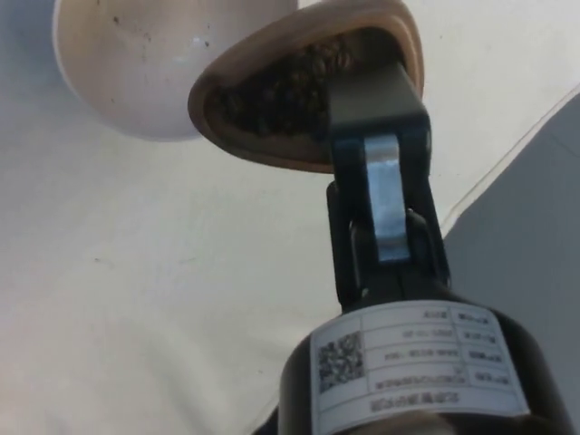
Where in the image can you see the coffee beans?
[272,90]

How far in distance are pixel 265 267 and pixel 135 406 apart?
0.216 meters

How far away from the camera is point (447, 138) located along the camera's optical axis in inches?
19.59

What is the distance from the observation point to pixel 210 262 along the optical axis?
1.562 ft

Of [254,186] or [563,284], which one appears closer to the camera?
[254,186]

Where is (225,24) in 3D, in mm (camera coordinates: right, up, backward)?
(-38, 115, -314)

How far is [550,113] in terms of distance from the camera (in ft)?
1.776

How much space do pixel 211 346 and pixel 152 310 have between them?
0.105 meters

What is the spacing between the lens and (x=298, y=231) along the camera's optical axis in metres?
0.500

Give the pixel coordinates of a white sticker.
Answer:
[408, 366]

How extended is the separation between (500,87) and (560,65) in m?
0.065

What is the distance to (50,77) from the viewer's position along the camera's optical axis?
0.306 meters

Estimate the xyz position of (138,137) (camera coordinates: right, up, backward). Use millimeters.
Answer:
(-80, 47, -288)

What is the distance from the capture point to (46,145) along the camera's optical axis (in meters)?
0.333

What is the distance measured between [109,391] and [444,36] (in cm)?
44.1

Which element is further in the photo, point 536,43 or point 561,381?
point 561,381

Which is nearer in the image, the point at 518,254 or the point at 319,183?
the point at 319,183

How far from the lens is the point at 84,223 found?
0.387 m

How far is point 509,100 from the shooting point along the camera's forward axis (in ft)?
1.635
